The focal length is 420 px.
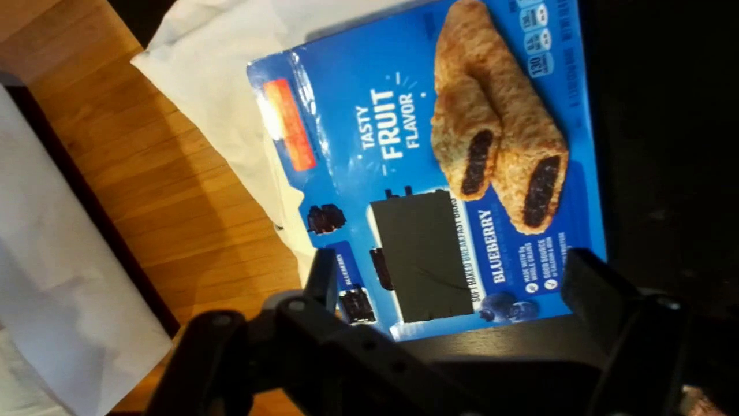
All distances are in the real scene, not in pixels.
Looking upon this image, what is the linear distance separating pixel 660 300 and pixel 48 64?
170.7cm

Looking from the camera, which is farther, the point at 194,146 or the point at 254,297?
the point at 254,297

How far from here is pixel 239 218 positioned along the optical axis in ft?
4.645

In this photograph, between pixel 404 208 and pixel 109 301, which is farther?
pixel 109 301

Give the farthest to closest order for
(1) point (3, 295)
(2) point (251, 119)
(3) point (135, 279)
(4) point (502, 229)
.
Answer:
(3) point (135, 279) → (1) point (3, 295) → (2) point (251, 119) → (4) point (502, 229)

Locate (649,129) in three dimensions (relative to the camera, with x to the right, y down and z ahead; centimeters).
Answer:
(17.4, -5.2, 26.6)

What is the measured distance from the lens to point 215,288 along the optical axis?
62.74 inches

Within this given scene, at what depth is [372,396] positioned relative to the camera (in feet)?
0.271

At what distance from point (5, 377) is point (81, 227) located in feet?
1.660

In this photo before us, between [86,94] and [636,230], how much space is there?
1.557 m

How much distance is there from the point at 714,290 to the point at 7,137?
5.532 ft

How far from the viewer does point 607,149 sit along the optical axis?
27.8 cm

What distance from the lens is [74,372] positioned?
4.287ft

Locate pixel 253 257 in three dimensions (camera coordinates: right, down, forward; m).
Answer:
(-0.414, 0.161, 1.474)

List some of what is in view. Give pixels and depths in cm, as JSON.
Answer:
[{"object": "blue blueberry breakfast bar box", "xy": [370, 138], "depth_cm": 25.6}]

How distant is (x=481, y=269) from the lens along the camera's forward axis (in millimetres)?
281

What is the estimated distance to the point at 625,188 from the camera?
0.286 m

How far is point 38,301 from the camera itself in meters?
1.256
